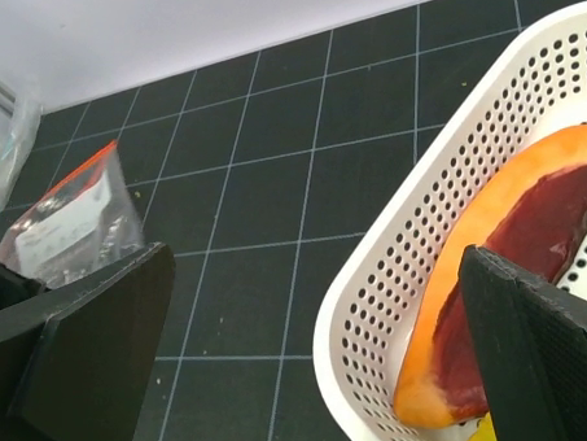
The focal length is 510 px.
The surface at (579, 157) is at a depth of 35.6 cm.
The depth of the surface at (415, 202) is 34.5 cm.
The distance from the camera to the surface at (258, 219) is 51.2 cm.
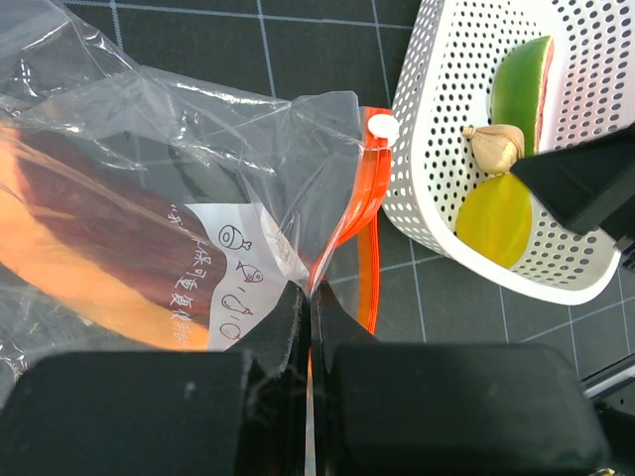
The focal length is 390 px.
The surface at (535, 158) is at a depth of 26.5 cm.
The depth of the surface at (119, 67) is 26.1 cm.
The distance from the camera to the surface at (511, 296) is 40.2 cm.
